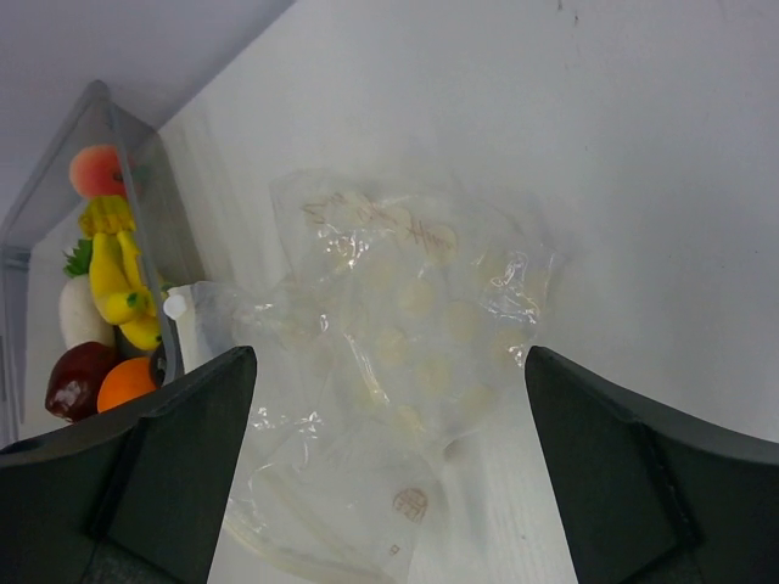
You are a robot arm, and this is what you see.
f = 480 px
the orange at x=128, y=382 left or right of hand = left
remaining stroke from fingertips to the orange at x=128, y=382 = 139 millimeters
